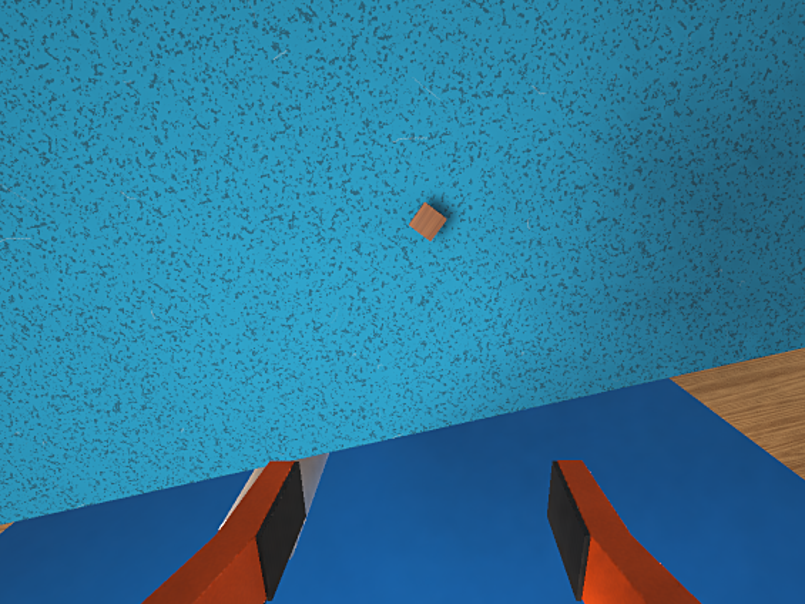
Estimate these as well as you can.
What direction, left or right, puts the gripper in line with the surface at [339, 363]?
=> left
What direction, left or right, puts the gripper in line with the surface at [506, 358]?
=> right
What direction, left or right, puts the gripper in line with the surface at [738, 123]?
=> right
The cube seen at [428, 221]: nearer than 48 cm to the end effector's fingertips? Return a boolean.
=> true
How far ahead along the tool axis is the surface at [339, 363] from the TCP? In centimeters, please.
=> 28.9
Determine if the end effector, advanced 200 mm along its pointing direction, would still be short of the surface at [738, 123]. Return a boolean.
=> true
